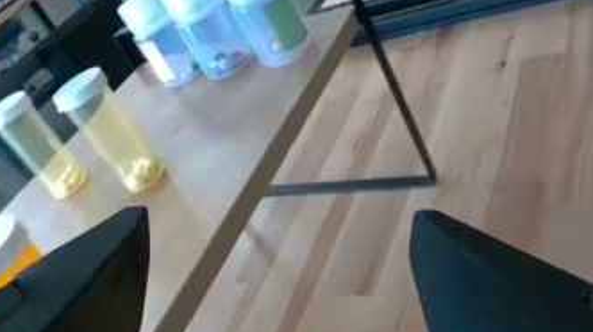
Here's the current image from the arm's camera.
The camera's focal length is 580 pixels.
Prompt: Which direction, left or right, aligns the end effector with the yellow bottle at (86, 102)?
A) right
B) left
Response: B)

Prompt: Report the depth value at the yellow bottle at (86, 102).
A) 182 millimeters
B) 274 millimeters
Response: B)

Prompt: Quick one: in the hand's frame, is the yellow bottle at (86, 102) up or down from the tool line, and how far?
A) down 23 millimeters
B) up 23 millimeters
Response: A)

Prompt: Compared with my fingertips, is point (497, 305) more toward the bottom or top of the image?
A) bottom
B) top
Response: A)

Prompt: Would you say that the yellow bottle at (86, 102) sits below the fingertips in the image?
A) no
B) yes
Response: A)

